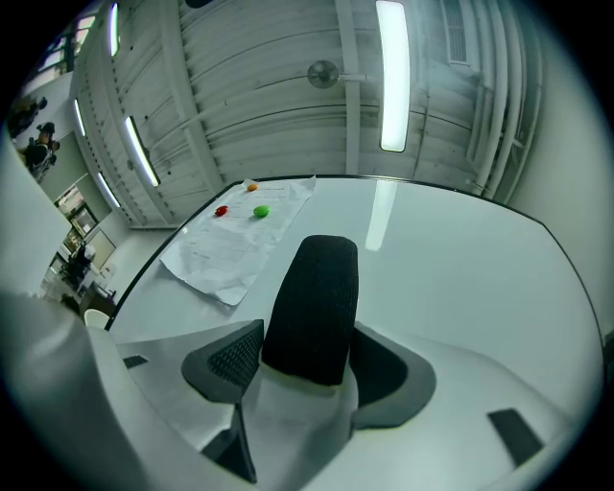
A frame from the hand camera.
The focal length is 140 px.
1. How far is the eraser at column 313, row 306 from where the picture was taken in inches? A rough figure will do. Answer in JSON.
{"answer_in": 4}
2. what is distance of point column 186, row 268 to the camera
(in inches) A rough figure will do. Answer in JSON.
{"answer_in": 7}
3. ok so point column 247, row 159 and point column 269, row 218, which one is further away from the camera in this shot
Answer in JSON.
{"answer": "point column 247, row 159"}
